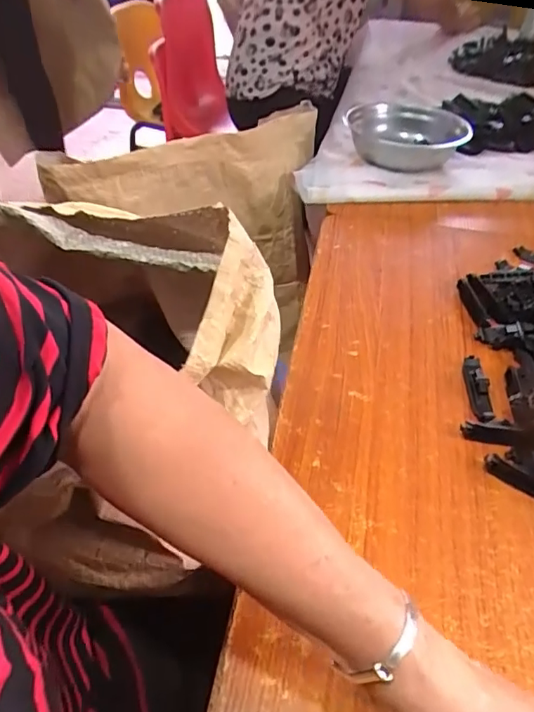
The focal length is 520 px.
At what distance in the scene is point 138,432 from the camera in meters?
0.249

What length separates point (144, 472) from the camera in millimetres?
249

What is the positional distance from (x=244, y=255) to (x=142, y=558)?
0.240m

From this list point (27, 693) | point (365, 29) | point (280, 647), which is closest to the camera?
point (27, 693)

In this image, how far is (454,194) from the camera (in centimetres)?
74.1

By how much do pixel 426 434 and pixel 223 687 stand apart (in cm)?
26.6

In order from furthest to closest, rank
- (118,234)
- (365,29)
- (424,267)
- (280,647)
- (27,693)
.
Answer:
(365,29)
(424,267)
(118,234)
(280,647)
(27,693)

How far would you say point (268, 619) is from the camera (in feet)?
1.184

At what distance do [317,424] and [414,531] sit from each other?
12.5 centimetres

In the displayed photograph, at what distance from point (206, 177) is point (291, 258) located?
0.220m

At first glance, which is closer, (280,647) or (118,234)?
(280,647)

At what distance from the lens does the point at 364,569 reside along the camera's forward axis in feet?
0.845

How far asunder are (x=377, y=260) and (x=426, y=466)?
289 millimetres

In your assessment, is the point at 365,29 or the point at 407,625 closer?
the point at 407,625

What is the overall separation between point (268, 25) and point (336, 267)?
2.707 feet

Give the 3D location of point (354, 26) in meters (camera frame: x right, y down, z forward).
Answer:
(0.204, -0.769, 1.204)

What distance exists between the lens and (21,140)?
153.0cm

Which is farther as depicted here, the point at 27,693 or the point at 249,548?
the point at 249,548

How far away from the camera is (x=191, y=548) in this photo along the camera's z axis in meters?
0.263

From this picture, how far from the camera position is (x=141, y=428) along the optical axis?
0.823 ft

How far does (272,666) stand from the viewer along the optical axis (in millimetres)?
340

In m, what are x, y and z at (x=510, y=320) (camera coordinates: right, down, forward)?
(0.265, -0.039, 0.562)

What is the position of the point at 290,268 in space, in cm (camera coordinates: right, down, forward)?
(4.1, -15.3, 90.0)
